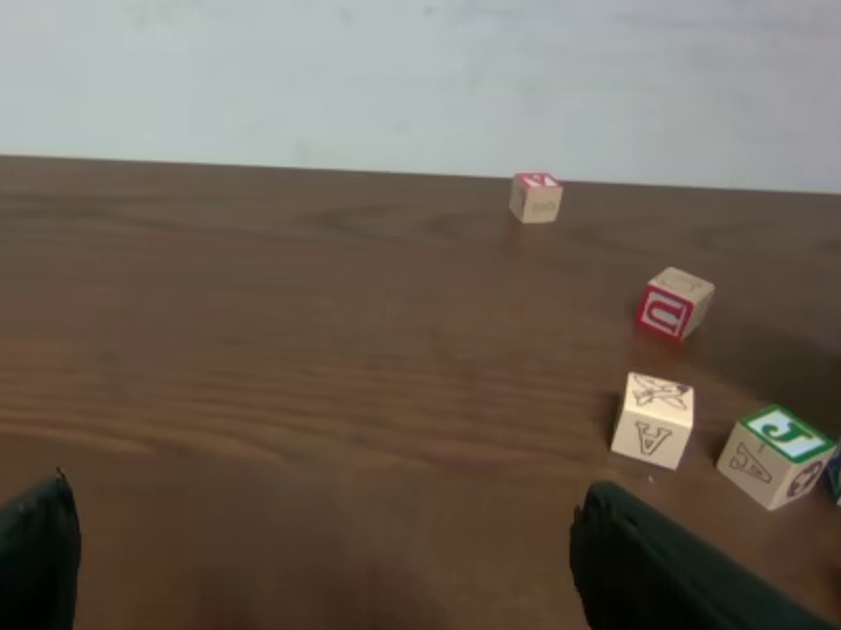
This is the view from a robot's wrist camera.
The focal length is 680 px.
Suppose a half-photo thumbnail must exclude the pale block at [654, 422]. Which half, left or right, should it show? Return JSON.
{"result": "left"}

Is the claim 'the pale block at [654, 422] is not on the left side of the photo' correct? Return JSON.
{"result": "yes"}

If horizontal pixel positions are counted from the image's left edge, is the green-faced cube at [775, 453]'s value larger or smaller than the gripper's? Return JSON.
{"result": "larger"}

